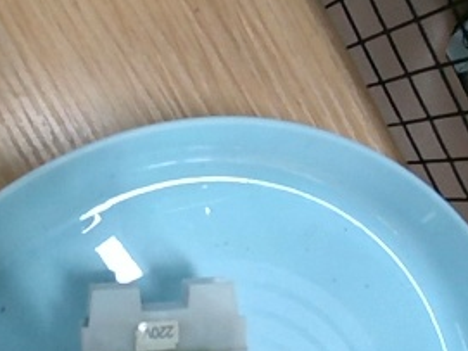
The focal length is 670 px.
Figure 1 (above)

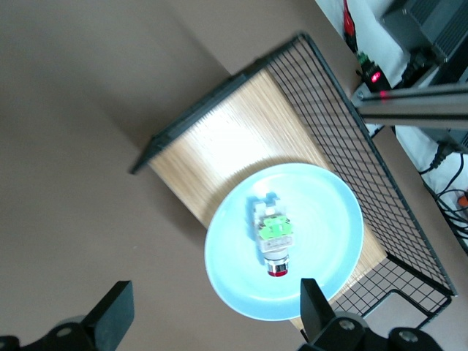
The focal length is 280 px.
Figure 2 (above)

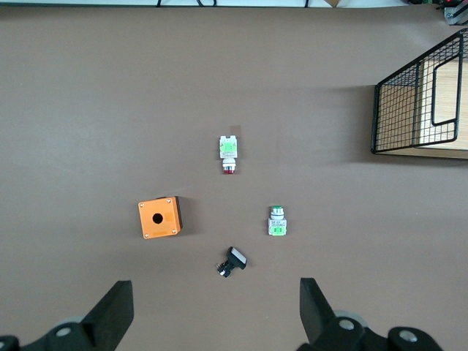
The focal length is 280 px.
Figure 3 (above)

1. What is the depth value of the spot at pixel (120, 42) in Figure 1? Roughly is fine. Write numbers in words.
seventeen centimetres
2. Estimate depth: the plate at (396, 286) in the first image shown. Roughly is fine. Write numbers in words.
nineteen centimetres
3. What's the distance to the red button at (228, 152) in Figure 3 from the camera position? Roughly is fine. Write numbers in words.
sixty-two centimetres
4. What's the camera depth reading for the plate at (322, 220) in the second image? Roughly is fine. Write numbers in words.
thirty-three centimetres
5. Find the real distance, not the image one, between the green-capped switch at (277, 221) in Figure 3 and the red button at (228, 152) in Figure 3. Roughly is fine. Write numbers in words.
nineteen centimetres
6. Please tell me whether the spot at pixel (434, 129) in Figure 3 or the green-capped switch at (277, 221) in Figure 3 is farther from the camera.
the green-capped switch at (277, 221) in Figure 3
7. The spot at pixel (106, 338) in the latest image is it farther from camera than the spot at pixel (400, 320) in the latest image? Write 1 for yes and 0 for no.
0
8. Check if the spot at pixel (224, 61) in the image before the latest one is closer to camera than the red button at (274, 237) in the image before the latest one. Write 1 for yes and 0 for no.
0
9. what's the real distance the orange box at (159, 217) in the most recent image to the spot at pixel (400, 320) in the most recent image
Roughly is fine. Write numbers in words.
sixty centimetres
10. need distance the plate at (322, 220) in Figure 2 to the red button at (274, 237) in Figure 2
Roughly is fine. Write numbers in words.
eight centimetres
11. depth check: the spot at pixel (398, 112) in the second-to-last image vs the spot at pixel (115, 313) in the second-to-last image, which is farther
the spot at pixel (398, 112) in the second-to-last image
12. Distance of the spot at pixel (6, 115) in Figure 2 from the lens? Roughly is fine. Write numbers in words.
thirty-eight centimetres
